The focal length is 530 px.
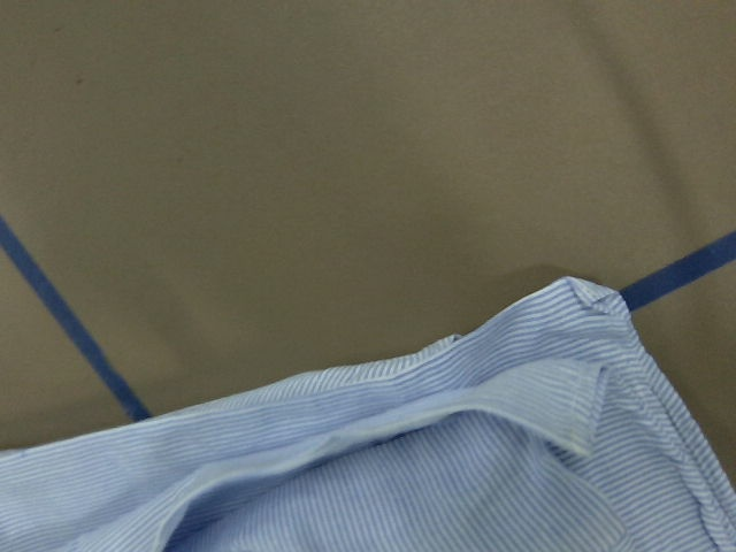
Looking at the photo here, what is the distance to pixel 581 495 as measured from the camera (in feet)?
0.61

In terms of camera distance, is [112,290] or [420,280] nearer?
[420,280]

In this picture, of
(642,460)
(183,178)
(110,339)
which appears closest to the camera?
(642,460)

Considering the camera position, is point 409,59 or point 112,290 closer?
point 409,59

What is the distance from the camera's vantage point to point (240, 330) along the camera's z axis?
0.748 feet

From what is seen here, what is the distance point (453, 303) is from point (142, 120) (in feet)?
0.47

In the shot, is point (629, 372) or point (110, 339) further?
point (110, 339)

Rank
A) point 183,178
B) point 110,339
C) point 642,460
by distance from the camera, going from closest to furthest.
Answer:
point 642,460 < point 183,178 < point 110,339

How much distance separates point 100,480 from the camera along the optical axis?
0.24 metres

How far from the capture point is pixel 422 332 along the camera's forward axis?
21.4 centimetres

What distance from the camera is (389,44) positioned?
194 mm

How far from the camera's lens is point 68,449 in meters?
0.24

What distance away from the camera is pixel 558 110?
192mm

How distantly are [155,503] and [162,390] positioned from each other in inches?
1.87

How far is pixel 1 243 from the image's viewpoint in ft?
0.79

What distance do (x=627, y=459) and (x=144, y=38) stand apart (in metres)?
0.24

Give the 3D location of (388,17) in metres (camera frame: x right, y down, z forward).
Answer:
(0.007, -0.093, 0.192)

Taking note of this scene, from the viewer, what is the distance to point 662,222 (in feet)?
0.64

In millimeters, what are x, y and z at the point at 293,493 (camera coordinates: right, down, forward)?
(-30, 87, 211)

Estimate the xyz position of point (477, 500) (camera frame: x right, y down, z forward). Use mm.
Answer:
(39, 82, 193)

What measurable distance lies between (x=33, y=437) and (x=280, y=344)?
143mm

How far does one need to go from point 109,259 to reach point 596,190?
0.20 meters

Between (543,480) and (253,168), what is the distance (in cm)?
15.8
